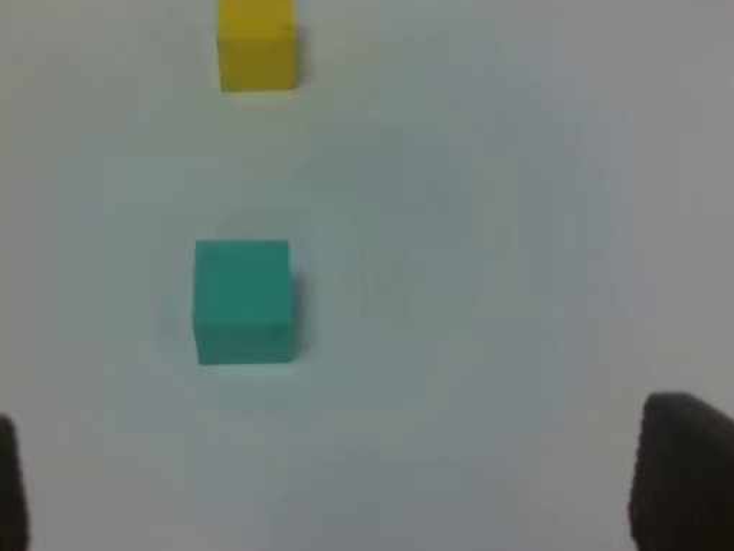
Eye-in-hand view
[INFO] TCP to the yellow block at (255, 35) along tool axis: 13.7 inches.
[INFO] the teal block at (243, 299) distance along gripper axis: 8.7 inches.
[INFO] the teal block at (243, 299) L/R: Left.
